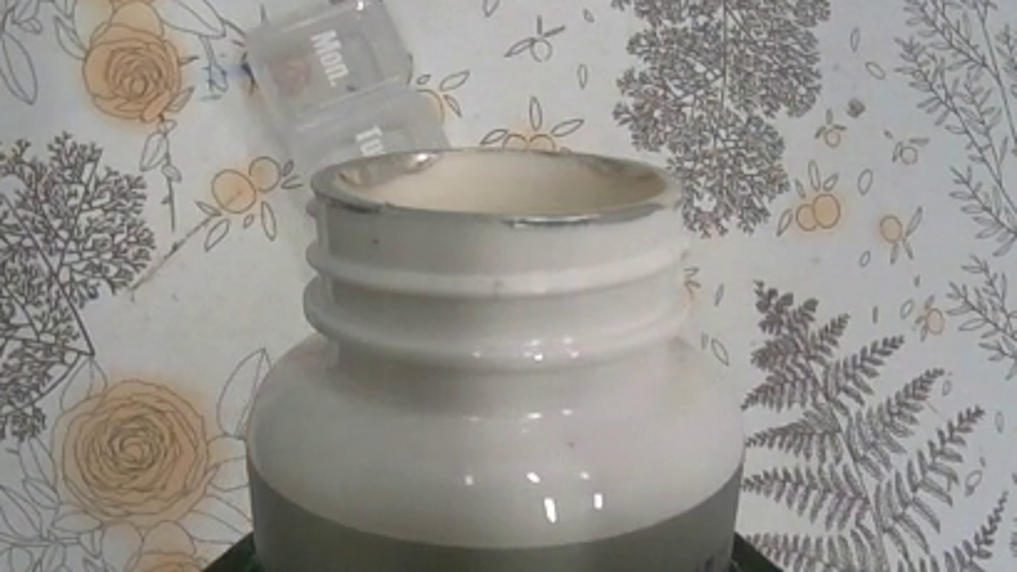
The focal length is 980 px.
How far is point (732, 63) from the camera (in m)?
0.312
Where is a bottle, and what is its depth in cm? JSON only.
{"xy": [496, 451], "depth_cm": 8.0}
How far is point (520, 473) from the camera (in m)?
0.079
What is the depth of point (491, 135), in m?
0.292
